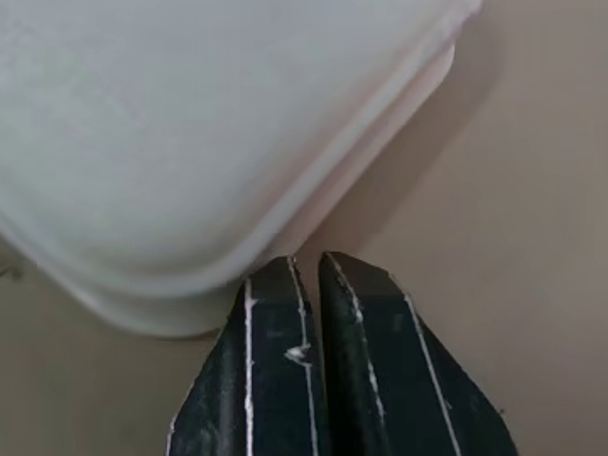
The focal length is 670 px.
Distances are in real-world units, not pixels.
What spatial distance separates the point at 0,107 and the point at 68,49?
0.013m

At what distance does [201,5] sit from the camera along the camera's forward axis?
0.101 m

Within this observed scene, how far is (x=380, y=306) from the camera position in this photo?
76mm

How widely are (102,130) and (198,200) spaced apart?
1.7cm

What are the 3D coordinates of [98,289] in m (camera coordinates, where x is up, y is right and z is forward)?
(-0.008, -0.027, 0.085)

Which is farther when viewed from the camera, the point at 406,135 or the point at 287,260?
the point at 406,135

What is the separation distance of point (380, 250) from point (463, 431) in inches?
2.10

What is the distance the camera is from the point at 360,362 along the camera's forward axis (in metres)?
0.070

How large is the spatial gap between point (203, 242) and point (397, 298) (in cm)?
2.5

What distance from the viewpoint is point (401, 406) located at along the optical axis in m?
0.065

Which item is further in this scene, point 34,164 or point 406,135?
point 406,135

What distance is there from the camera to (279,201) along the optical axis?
89mm

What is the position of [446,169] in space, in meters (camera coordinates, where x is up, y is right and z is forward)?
(0.011, 0.025, 0.122)

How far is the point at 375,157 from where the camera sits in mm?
122

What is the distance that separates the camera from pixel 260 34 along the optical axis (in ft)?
0.327

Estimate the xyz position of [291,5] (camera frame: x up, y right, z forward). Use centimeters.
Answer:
(3.5, -0.2, 10.3)

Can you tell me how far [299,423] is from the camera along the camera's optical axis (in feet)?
0.207

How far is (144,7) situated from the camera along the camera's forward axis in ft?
0.327

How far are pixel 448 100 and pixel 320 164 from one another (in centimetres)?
4.6

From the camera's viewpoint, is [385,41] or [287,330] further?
[385,41]

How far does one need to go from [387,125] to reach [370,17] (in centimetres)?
1.8
